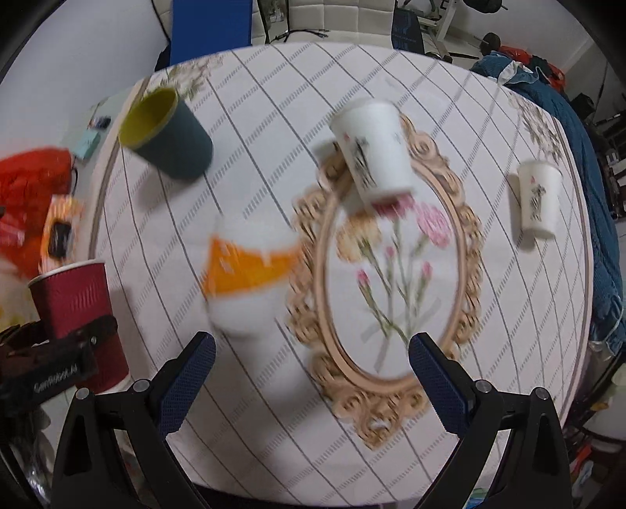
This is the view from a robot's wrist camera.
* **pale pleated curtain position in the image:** not found
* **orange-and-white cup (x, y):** column 247, row 274
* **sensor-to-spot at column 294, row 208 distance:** 24.9 centimetres
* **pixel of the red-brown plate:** not found
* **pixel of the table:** column 274, row 129
